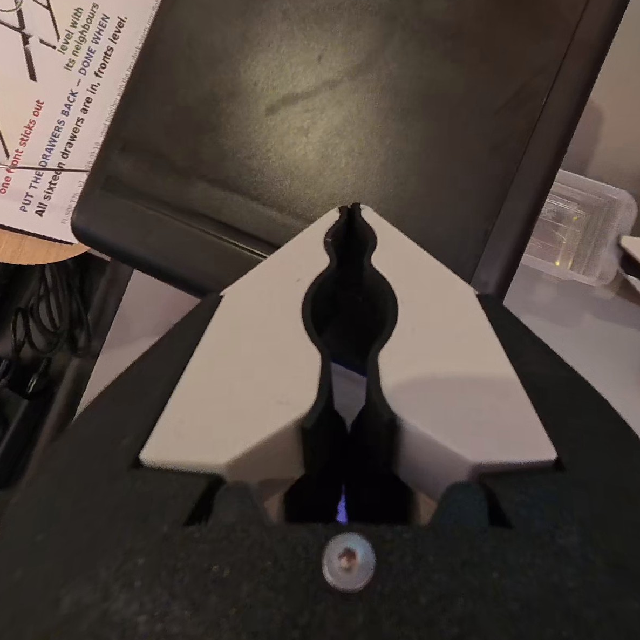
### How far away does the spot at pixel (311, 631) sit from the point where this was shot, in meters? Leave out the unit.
0.050

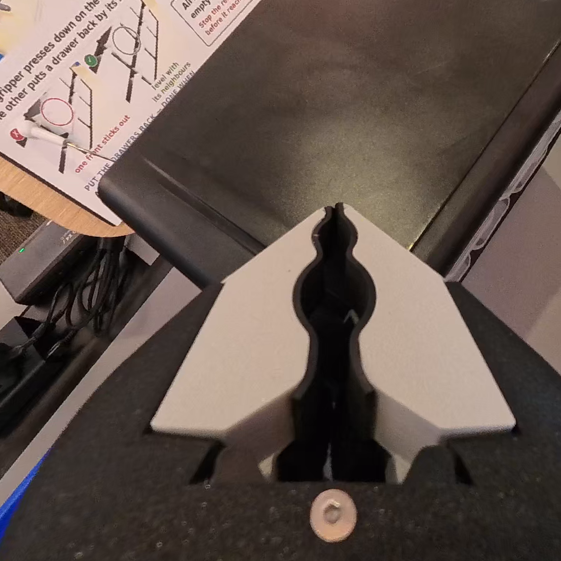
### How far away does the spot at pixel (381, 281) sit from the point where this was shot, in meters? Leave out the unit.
0.095

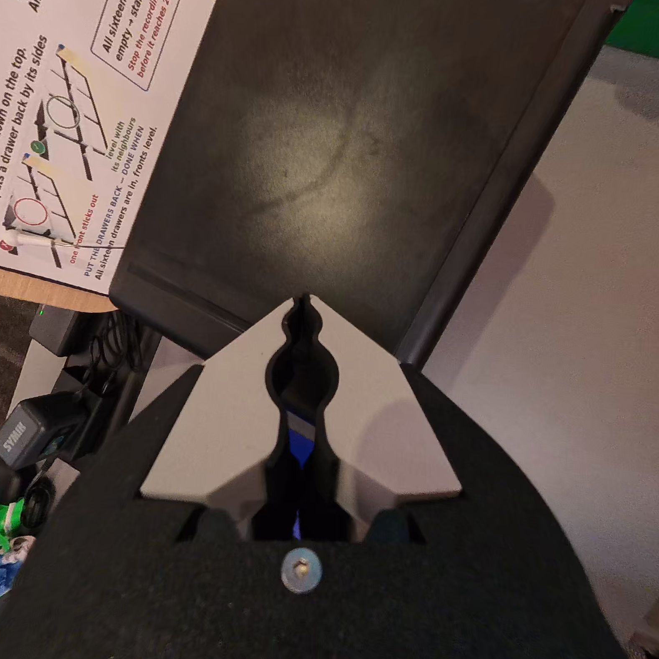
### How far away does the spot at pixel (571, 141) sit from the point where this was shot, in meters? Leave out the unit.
0.329

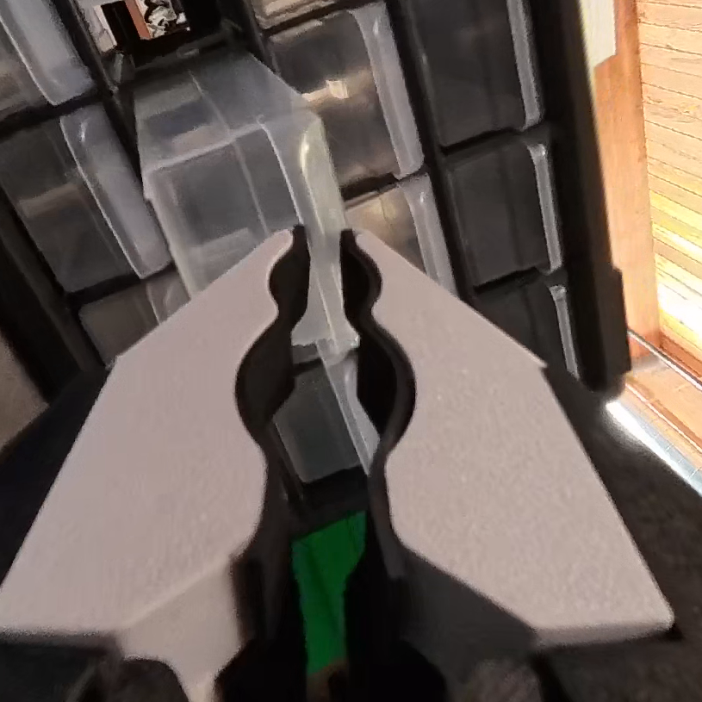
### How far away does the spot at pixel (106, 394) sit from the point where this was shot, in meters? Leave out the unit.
0.090

